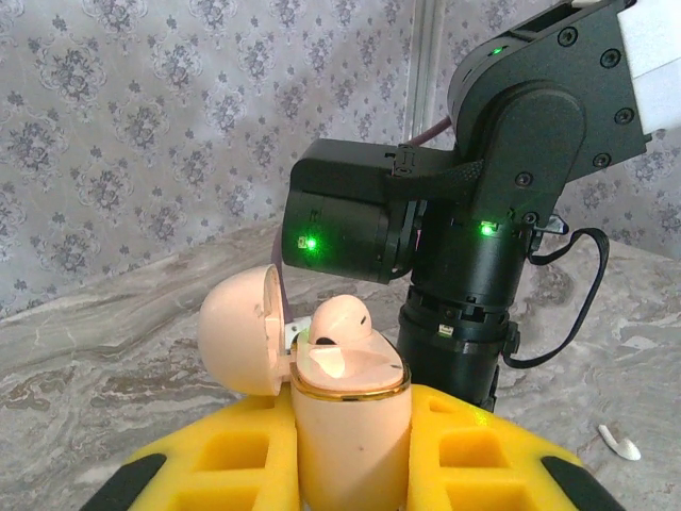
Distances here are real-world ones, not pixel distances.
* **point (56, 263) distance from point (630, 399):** 0.607 m
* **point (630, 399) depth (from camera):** 0.365 m
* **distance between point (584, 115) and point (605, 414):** 0.299 m
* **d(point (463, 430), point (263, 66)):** 0.610 m
